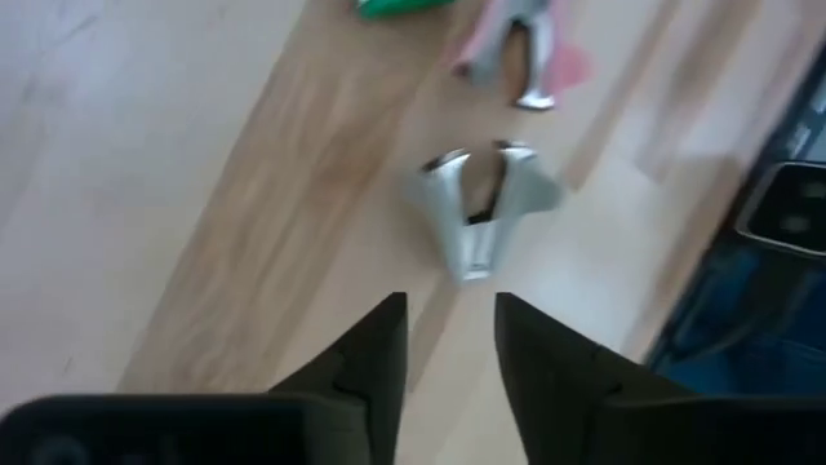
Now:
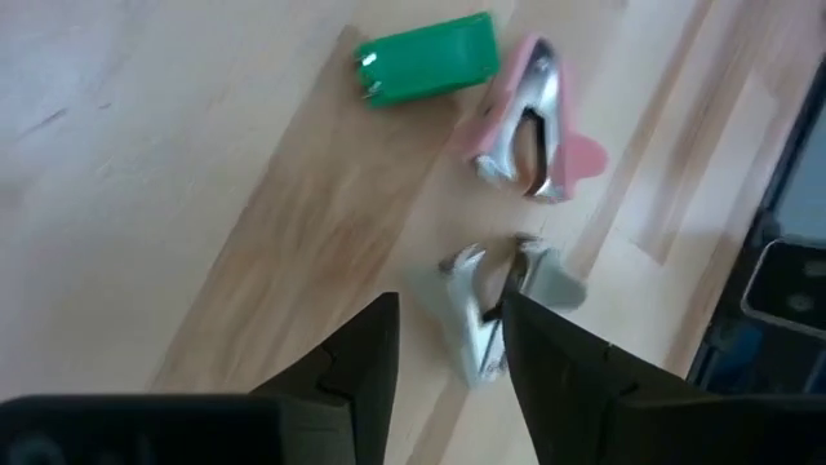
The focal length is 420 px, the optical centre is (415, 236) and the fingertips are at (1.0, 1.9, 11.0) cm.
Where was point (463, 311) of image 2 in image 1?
[449, 212]
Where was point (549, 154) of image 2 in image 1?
[534, 63]
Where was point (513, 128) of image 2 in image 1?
[498, 37]
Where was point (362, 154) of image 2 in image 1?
[356, 63]
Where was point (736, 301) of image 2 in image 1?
[735, 225]
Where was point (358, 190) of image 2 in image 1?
[353, 99]
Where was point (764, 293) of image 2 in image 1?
[763, 218]
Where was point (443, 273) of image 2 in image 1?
[428, 172]
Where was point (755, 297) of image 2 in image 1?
[755, 222]
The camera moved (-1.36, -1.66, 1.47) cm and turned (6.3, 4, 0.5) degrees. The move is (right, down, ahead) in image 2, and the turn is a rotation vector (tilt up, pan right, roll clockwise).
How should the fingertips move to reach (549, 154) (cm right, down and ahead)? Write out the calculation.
Match in image 1: (534, 63)
Lens distortion: small
Corrected for the turn = (534, 63) rotated by (-6.3, -4, -0.5) degrees = (498, 116)
Parallax in x = 498 − 549 = -51 px
Pixels from centre = 498 − 415 = 83 px
Depth = (focal length × move right − pixels from centre × move ahead) ÷ parallax = (420 × (-1.36) − 83 × 1.47) ÷ (-51) = (-571.2 − 122.01) ÷ (-51) = -693.21 ÷ (-51) = 13.6 cm
Right of the camera = (x − centre x) × depth ÷ focal length = (549 − 415) × 13.6 ÷ 420 = 4.3 cm
Down from the camera = (y − centre y) × depth ÷ focal length = (154 − 236) × 13.6 ÷ 420 = -2.7 cm
From the fingertips = (right, down, depth) − fingertips = (4.3, -2.7, 13.6) − (1.0, 1.9, 11.0) = (3.3, -4.6, 2.6) cm
Between the fingers? no
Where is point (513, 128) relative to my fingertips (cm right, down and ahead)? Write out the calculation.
Match in image 1: (498, 37)
Lens distortion: small
Corrected for the turn = (498, 37) rotated by (-6.3, -4, -0.5) degrees = (463, 92)
Parallax in x = 463 − 513 = -50 px
Pixels from centre = 463 − 415 = 48 px
Depth = (focal length × move right − pixels from centre × move ahead) ÷ parallax = (420 × (-1.36) − 48 × 1.47) ÷ (-50) = (-571.2 − 70.56) ÷ (-50) = -641.76 ÷ (-50) = 12.8 cm
Right of the camera = (x − centre x) × depth ÷ focal length = (513 − 415) × 12.8 ÷ 420 = 3.0 cm
Down from the camera = (y − centre y) × depth ÷ focal length = (128 − 236) × 12.8 ÷ 420 = -3.3 cm
From the fingertips = (right, down, depth) − fingertips = (3.0, -3.3, 12.8) − (1.0, 1.9, 11.0) = (2.0, -5.2, 1.8) cm
Between the fingers? no
